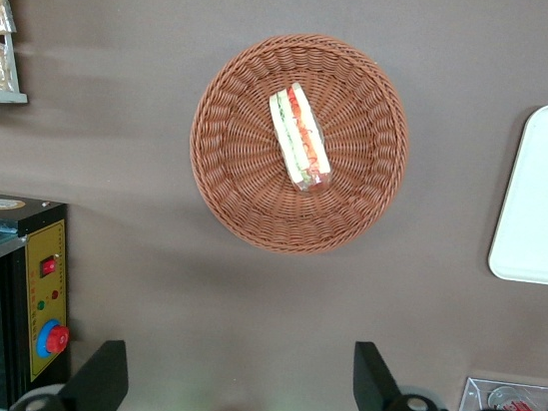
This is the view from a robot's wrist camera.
Measured at the fingertips, my distance to the reddish-brown wicker basket @ <246, 188> is 43cm.
